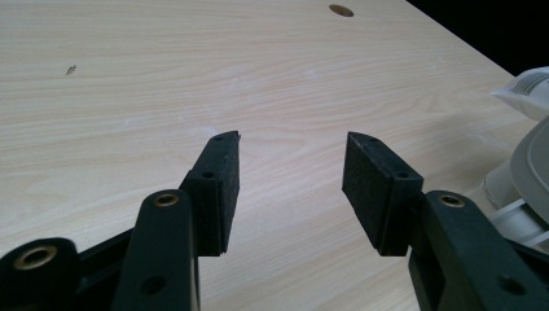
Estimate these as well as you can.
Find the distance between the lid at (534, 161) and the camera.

The camera is 15.0 centimeters from the lid at (534, 161).

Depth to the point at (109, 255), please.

Around 6.6 centimeters.

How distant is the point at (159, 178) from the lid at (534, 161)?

Around 23.9 centimeters.

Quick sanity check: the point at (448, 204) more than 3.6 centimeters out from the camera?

Yes.

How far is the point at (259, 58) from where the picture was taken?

35.6 centimeters, roughly.

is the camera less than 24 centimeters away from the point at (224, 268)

Yes.

